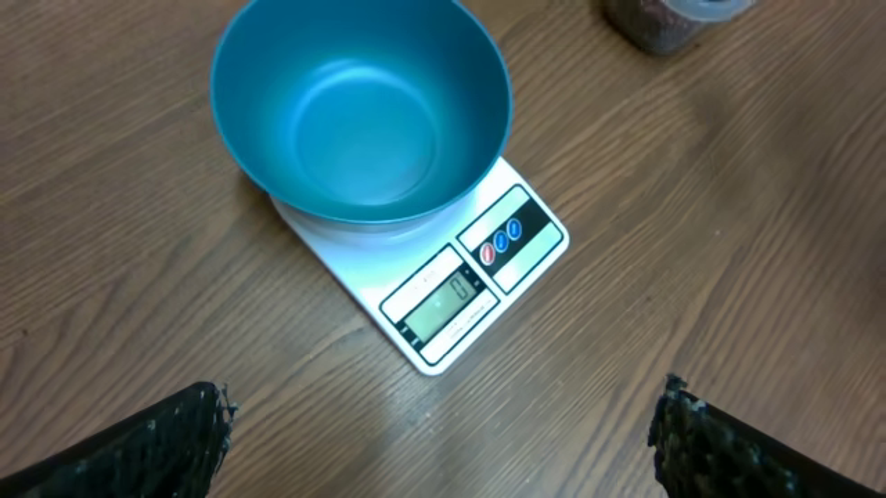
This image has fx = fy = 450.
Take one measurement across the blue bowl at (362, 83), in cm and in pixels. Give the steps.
Physical size ≈ 16.3 cm
Edges: (213, 111), (511, 111)
Size in the image = 511 - 213 = 298 px
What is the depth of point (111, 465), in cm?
6.5
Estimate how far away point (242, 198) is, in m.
0.325
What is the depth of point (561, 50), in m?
0.412
